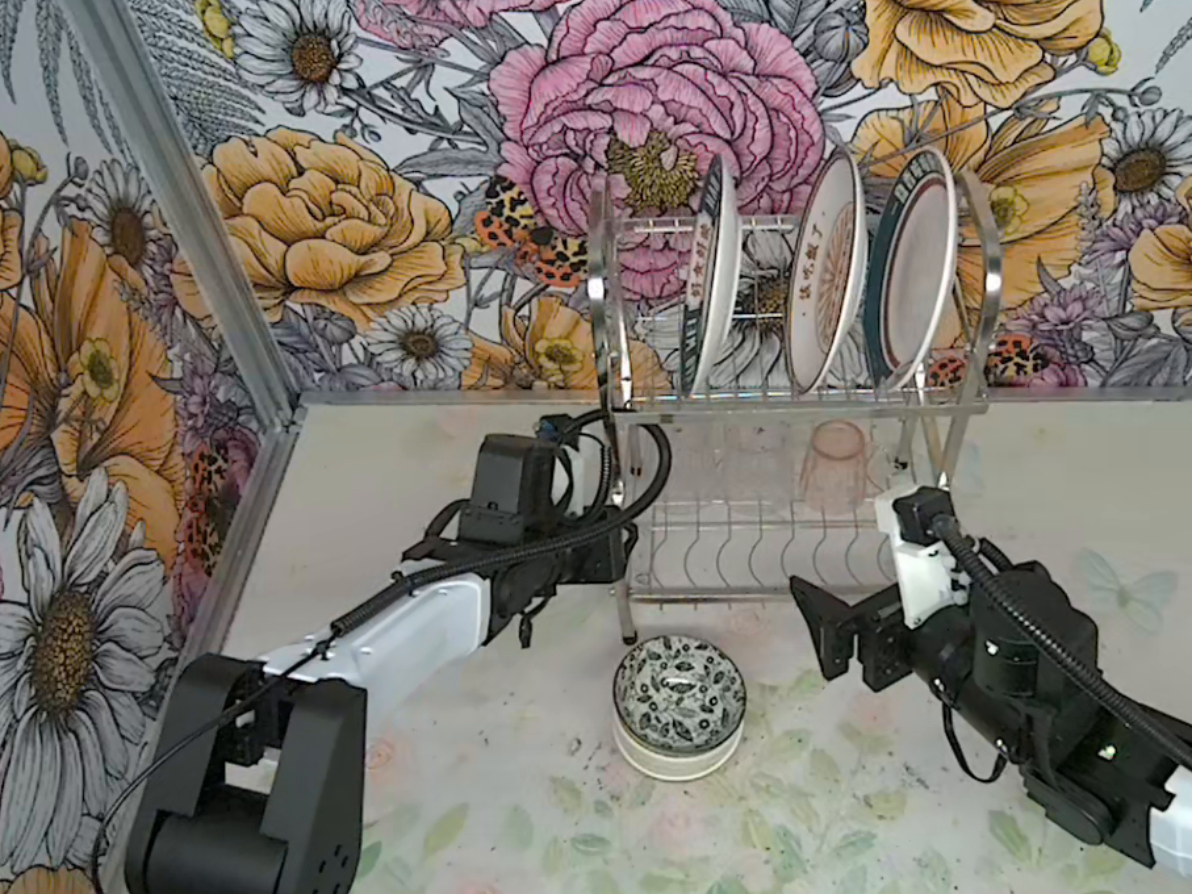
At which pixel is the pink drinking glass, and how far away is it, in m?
(832, 468), 1.026 m
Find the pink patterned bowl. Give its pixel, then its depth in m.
(676, 692), 0.924 m
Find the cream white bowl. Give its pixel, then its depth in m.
(702, 763), 0.854 m
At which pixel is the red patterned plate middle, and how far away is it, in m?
(818, 259), 0.902 m
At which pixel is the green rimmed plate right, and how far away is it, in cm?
(916, 258), 90.6 cm
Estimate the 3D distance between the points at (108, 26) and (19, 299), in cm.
27.6
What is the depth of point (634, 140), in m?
1.03
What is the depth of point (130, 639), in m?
0.97
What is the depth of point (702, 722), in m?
0.91
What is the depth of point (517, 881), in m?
0.86
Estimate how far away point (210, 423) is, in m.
1.14
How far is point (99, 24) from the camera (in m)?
0.89
